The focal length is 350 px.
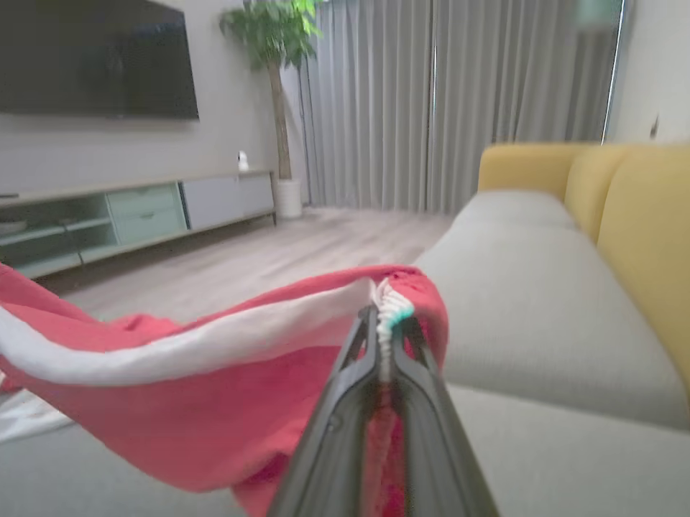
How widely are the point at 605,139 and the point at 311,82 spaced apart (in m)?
2.937

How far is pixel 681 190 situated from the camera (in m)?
0.662

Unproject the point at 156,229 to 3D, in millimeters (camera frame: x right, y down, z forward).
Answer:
(-1149, -173, 2301)

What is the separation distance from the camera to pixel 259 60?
3.341 meters

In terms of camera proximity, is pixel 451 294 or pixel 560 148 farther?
pixel 560 148

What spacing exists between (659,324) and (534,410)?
461 millimetres

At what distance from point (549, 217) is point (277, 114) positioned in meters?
2.769

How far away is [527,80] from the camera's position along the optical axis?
3098 mm

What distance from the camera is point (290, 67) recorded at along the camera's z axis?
12.884 ft

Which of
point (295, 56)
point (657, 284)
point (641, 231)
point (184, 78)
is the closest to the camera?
point (657, 284)

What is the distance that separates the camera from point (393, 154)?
3828 millimetres

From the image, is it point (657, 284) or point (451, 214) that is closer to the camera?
point (657, 284)

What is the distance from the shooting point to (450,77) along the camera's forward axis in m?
3.372

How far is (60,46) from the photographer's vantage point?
6.547 feet

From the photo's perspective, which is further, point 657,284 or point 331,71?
point 331,71

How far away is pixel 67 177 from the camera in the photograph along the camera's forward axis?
218.3 cm

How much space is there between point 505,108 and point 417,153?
3.022ft

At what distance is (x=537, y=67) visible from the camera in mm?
3035

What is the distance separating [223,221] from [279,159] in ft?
3.667

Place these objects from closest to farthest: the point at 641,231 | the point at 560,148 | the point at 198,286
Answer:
the point at 641,231 < the point at 198,286 < the point at 560,148

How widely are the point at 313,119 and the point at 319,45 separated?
0.719 meters

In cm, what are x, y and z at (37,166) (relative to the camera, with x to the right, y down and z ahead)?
(-165.3, -49.4, 205.4)

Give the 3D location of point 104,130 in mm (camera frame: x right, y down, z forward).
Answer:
(-1462, -779, 2339)
